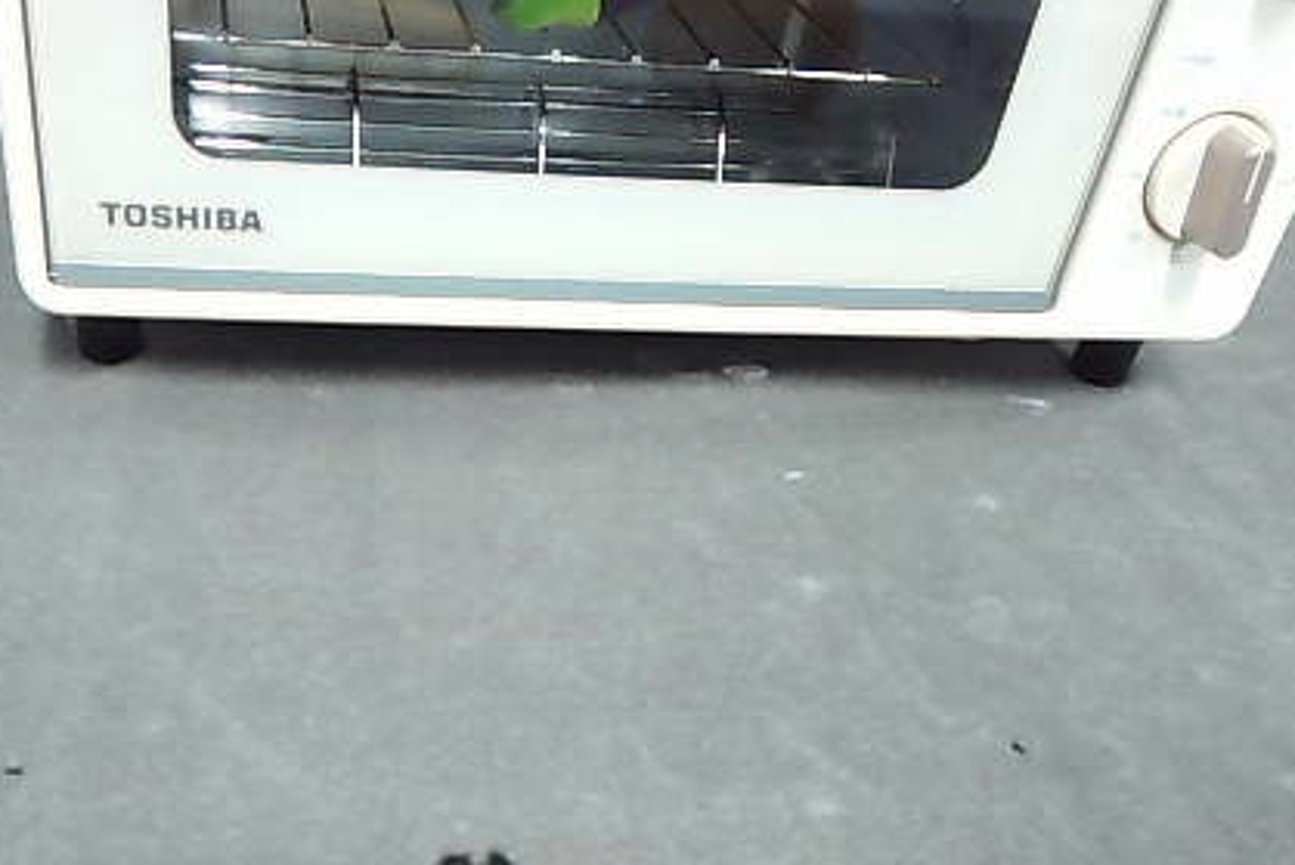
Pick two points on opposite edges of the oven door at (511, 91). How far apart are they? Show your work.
Physical size ≈ 28.7 cm
Edges: (32, 91), (1123, 91)
Apparent size = 1123 − 32 = 1091 px
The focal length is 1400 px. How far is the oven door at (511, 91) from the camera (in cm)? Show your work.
Distance from the camera = focal length × physical size / apparent size = 1400 × 28.7 / 1091 = 36.8 cm
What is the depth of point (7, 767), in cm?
28.6
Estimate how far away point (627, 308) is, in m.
0.404
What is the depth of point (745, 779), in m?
0.304
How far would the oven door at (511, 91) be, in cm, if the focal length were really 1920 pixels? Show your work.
Distance from the camera = focal length × physical size / apparent size = 1920 × 28.7 / 1091 = 50.5 cm
